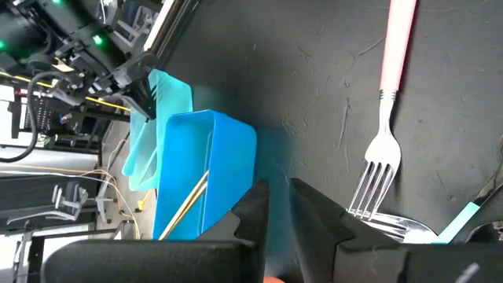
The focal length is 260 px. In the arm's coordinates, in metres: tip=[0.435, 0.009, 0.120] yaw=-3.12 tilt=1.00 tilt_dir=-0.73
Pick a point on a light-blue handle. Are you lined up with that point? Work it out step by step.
Light-blue handle: pixel (464, 222)
Spot straight below the gripper: (392, 197)
Error right in the image ≈ 0.040 m
Error up in the image ≈ -0.017 m
Image right, in the arm's axes = (cos(yaw), sin(yaw)) = (cos(-3.12), sin(-3.12)) = (-1.000, -0.022)
Image up, in the arm's axes = (-sin(yaw), cos(yaw)) = (0.022, -1.000)
Move = error right × image right + error up × image up = 0.040 × (-1.000, -0.022) + (-0.017) × (0.022, -1.000) = (-0.040, 0.016) m
Target = tip + move = (0.435, 0.009) + (-0.040, 0.016) = (0.395, 0.025) m
Length of the move = √((-0.040)² + 0.016²) = 0.043 m
Lined up (within 0.02 m)? 0.043 ≥ 0.02, so no
